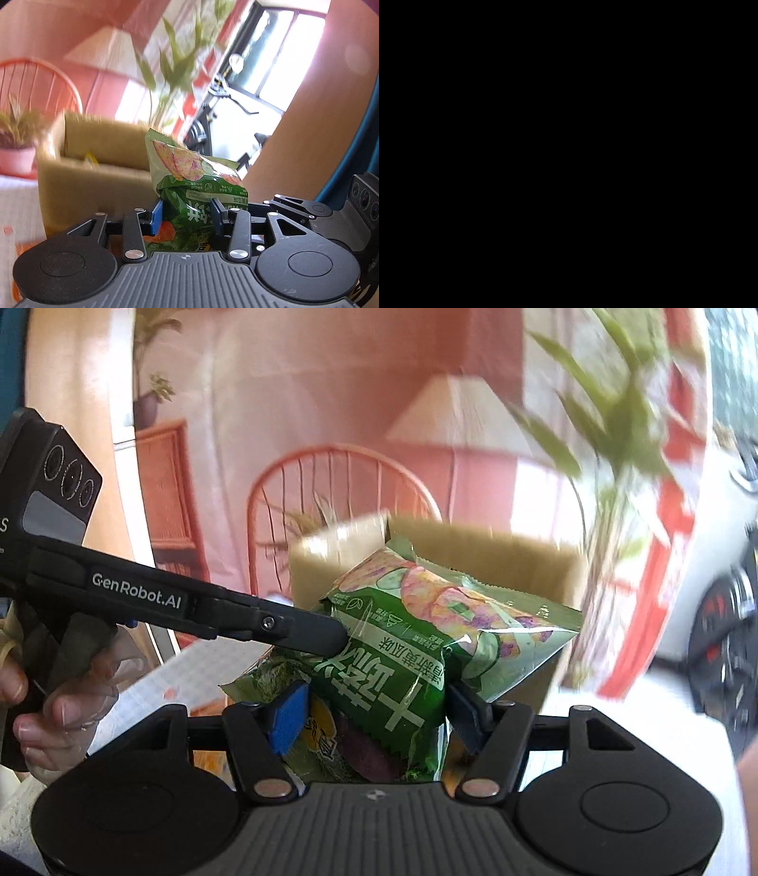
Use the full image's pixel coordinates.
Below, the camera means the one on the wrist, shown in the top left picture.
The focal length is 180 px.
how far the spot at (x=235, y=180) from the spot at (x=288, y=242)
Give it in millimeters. 102
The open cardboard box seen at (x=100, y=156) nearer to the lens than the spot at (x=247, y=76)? Yes.
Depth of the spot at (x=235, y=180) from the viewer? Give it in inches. 6
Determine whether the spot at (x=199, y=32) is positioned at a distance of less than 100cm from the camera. Yes.
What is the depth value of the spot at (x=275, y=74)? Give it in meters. 1.40
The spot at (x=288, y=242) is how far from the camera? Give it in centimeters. 6
